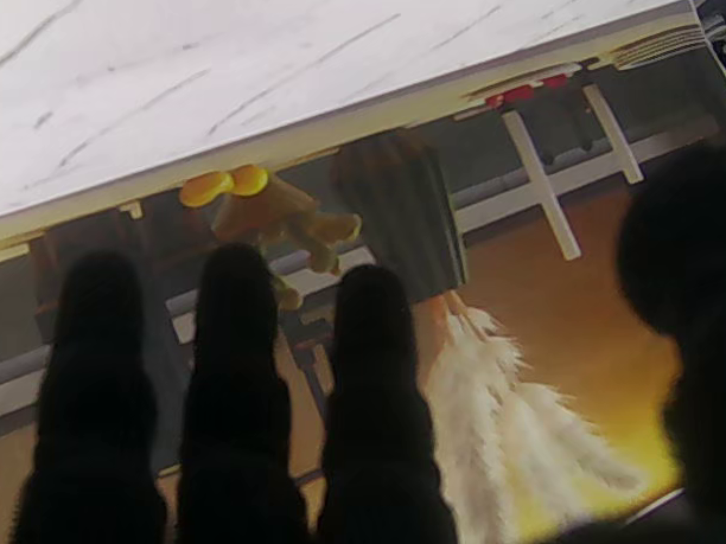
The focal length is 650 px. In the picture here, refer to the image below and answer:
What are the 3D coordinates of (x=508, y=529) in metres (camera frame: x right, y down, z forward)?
(0.148, 0.273, 0.734)

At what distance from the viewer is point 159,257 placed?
60.5 cm

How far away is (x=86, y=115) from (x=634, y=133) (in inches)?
29.95

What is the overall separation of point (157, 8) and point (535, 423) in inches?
25.72

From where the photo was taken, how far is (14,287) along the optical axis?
551 mm

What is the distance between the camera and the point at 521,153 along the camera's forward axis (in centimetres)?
80.1

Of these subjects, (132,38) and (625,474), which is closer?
(132,38)

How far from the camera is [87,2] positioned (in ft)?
0.595

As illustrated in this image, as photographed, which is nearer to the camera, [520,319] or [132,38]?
[132,38]

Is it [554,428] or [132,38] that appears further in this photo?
[554,428]

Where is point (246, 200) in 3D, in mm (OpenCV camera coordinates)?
(-125, -75, 669)

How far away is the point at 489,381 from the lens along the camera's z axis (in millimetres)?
738

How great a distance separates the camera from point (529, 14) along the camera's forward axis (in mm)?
357

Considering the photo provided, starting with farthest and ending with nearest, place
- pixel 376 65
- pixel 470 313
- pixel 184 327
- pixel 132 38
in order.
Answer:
pixel 470 313, pixel 184 327, pixel 376 65, pixel 132 38

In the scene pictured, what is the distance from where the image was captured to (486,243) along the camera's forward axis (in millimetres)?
765

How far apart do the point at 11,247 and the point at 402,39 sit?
0.431 m

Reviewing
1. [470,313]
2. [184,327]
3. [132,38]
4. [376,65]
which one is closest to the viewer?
[132,38]

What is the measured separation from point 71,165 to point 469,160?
542mm

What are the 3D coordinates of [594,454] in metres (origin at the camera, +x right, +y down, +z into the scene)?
(0.245, 0.198, 0.766)

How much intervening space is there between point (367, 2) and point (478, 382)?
0.538 meters

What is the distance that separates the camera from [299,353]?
2.157 feet

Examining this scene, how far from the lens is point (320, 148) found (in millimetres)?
703

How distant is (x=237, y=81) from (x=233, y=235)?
37.8cm
